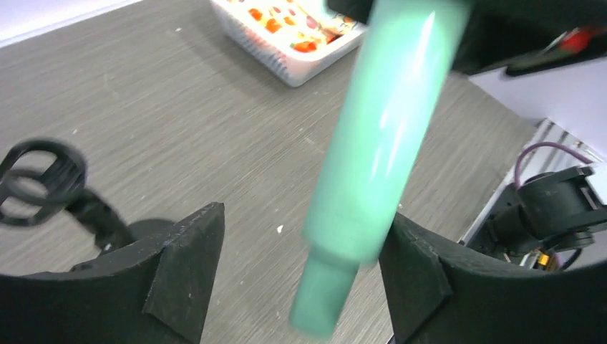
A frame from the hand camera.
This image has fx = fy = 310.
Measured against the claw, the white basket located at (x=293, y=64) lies left.
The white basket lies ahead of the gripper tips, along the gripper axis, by 34.5 cm.
